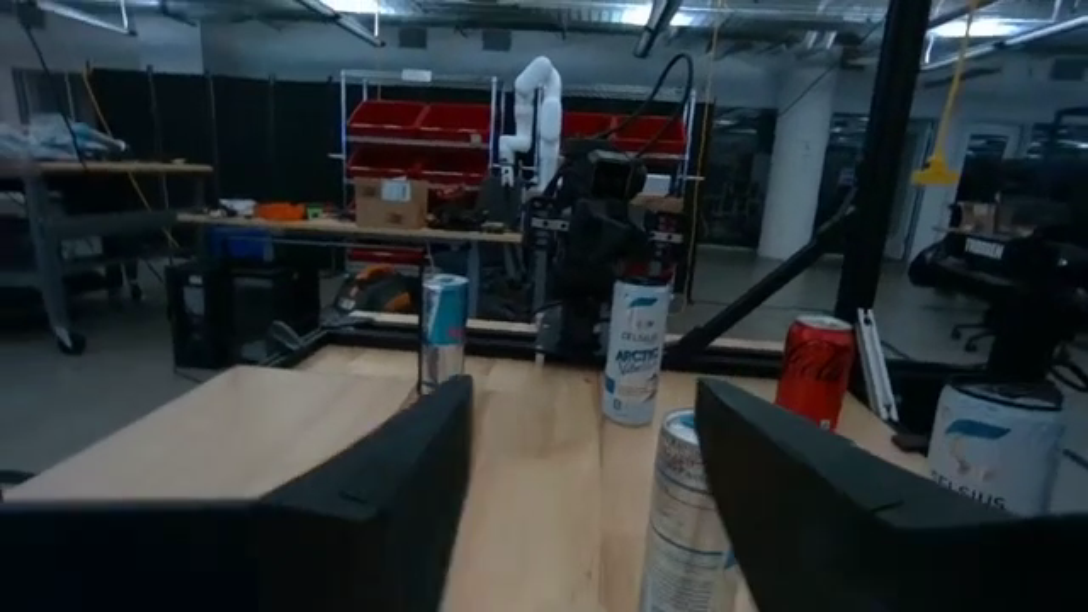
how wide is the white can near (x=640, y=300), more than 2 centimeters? Yes.
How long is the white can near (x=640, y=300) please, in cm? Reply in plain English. The estimated length of the white can near (x=640, y=300) is 15.4 centimeters.
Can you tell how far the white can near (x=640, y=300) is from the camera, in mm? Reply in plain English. The camera is separated from the white can near (x=640, y=300) by 551 millimeters.
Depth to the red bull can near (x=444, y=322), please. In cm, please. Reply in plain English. The camera is separated from the red bull can near (x=444, y=322) by 62.0 centimeters.
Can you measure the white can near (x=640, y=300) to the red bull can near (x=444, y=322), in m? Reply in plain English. The estimated distance from the red bull can near (x=444, y=322) to the white can near (x=640, y=300) is 0.220 meters.
